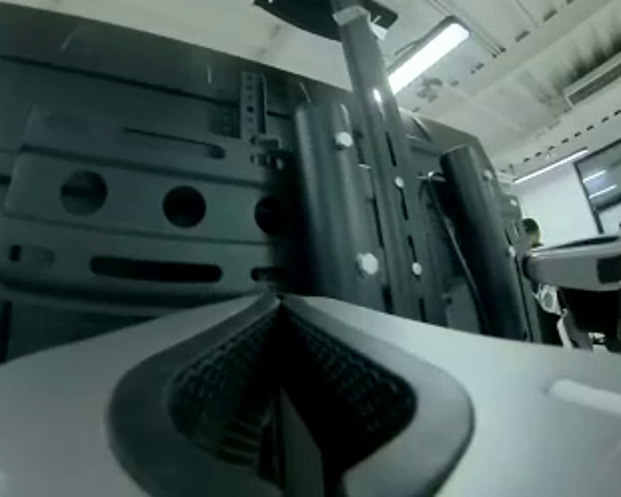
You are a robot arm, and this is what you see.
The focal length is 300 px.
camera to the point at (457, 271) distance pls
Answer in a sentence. Looking through the camera, the point at (457, 271) is about 13.3 inches away.
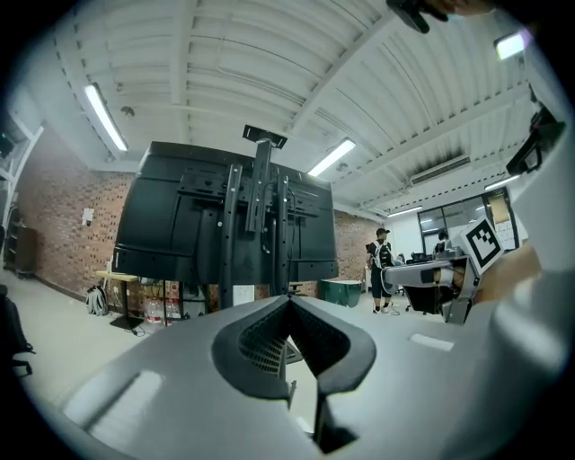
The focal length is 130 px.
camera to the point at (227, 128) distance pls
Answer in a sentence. Looking through the camera, the point at (227, 128) is about 62.8 inches away.
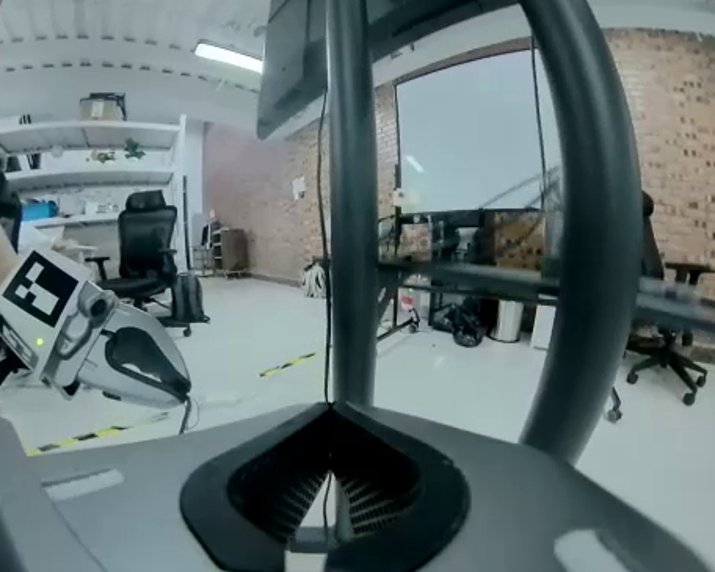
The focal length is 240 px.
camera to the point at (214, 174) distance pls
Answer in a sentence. Looking through the camera, the point at (214, 174) is about 194.6 inches away.
